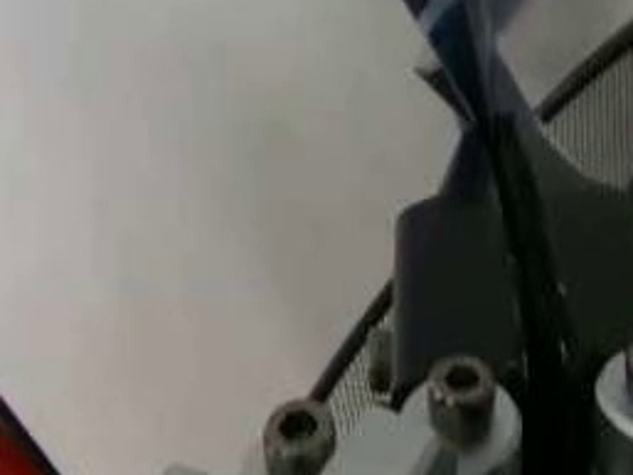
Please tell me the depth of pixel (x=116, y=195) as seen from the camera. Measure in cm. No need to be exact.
67 cm
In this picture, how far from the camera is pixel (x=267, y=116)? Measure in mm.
538 mm
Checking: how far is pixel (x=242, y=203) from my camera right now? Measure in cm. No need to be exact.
59 cm
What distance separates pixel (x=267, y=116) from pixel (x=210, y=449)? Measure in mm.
303 mm
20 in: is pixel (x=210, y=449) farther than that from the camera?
Yes
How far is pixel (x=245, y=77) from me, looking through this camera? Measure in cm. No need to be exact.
53 cm
